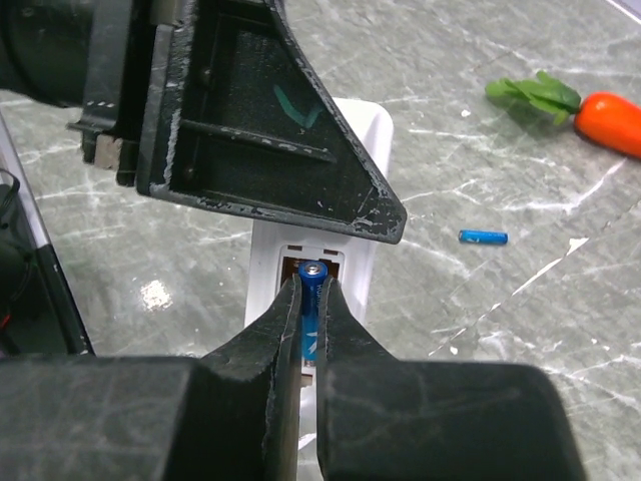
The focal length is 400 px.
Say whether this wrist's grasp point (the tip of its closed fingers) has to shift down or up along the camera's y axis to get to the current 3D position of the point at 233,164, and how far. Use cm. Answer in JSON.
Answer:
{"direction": "up", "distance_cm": 4.2}

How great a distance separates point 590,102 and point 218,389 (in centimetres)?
47.7

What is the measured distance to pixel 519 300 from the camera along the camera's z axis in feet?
1.140

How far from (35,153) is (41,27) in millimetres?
369

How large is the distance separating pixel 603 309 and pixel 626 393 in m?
0.069

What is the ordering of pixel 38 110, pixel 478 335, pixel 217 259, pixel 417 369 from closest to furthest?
pixel 417 369 → pixel 478 335 → pixel 217 259 → pixel 38 110

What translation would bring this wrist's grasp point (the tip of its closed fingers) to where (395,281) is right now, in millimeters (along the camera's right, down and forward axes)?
(66, 20, 206)

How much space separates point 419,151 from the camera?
0.412 meters

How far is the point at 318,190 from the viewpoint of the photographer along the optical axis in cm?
13.2

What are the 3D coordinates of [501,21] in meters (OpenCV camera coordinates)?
(0.220, -0.275, 0.495)

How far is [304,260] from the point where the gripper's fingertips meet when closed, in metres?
0.011

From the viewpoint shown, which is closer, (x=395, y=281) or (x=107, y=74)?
(x=107, y=74)

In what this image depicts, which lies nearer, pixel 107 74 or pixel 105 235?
pixel 107 74

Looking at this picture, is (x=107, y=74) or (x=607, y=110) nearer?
(x=107, y=74)

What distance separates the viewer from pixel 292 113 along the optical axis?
127 mm

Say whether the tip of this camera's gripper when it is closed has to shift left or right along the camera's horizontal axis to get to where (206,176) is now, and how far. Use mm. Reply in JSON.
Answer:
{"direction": "left", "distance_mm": 34}

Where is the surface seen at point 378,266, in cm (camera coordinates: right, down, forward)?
(4.6, 2.5, 36.0)

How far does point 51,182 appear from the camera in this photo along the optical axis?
398mm

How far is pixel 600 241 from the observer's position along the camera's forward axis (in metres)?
0.371

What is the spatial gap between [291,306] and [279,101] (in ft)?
0.213

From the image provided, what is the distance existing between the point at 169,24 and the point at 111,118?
31mm

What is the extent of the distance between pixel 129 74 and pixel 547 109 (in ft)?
1.276

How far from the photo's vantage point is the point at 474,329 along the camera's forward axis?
337mm

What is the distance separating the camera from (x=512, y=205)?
386 millimetres

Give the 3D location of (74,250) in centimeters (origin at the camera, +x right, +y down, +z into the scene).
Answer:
(-23.8, 1.1, 36.7)

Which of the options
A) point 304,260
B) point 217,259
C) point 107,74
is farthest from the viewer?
point 217,259

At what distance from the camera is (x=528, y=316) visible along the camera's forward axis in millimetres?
342
